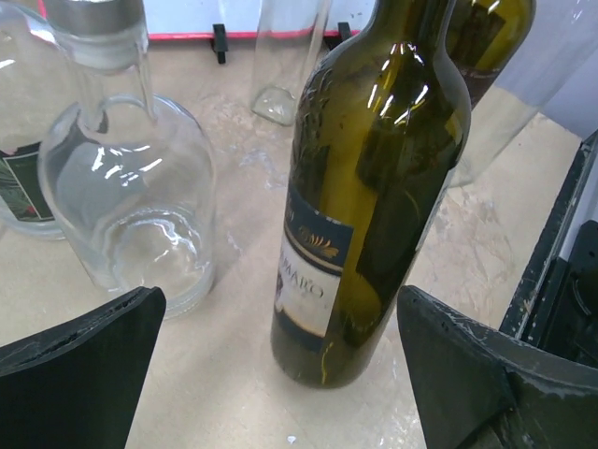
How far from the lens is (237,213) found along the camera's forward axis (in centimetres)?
37.1

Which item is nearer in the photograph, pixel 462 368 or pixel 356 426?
pixel 462 368

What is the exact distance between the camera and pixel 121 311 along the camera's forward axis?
115 mm

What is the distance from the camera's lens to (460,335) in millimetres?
96

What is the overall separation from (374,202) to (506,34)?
0.652ft

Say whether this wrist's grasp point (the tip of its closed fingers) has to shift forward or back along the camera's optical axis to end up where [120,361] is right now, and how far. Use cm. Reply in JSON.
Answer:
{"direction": "back", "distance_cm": 3.4}

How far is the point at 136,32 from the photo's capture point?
0.145 meters

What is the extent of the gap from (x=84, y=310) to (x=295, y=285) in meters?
0.190

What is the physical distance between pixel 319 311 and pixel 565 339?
0.916 feet

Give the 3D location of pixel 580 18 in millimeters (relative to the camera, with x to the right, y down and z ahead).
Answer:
(207, -151, 293)

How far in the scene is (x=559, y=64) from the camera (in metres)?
0.319

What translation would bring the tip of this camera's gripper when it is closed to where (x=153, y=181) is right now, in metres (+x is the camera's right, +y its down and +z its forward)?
(-0.062, -0.047, 0.044)

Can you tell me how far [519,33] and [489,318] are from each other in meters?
0.236

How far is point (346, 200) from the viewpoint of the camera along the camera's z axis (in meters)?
0.161

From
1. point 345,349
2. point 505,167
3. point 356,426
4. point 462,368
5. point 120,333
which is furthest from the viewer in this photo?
point 505,167

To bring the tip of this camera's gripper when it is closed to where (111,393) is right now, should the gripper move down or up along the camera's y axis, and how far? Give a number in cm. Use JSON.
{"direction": "down", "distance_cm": 2.0}

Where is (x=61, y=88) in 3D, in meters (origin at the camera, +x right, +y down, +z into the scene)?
(-0.143, -0.082, 0.240)

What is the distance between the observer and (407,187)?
154mm

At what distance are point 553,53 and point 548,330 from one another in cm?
23.6

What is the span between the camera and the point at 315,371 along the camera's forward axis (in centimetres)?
24.6

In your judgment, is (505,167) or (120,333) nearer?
(120,333)

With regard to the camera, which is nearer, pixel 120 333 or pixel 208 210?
pixel 120 333

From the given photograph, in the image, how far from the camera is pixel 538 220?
0.442 meters

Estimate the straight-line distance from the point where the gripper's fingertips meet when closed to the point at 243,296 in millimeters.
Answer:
189

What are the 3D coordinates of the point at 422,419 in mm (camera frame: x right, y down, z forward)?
(37, 59, 120)

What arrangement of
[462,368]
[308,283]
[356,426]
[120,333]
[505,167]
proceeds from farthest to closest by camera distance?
[505,167], [356,426], [308,283], [120,333], [462,368]

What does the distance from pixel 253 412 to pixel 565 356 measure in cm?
27.3
